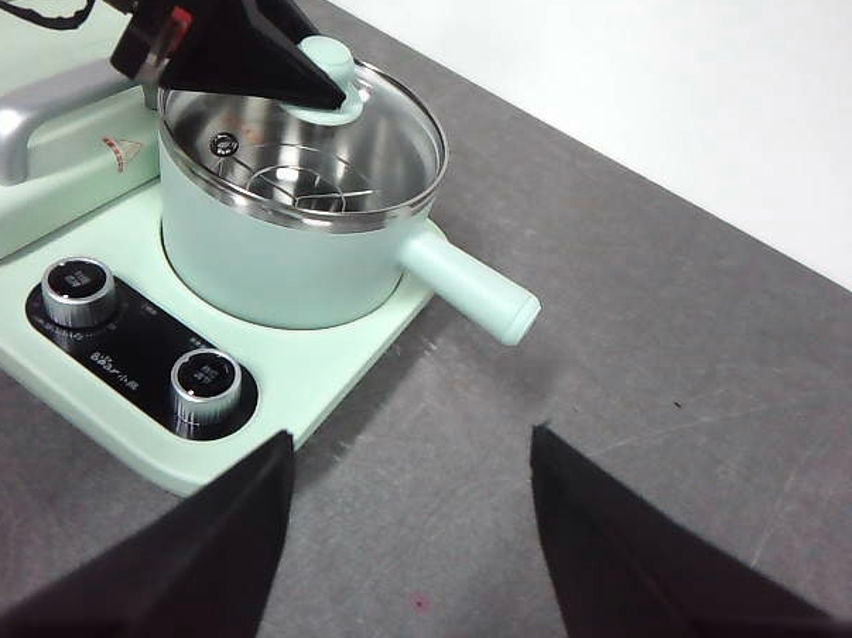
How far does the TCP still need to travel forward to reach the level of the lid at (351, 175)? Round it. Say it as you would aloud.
Twelve inches.
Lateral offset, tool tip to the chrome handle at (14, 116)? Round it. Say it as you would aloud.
Left: eight inches.
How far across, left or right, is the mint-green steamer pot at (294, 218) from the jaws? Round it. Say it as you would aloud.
Left: two inches.
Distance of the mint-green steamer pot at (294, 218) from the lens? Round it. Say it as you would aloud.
Twelve inches.
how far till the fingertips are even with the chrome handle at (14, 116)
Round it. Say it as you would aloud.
Nine inches.
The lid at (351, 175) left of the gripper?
Yes.
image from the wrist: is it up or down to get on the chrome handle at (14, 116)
Up.
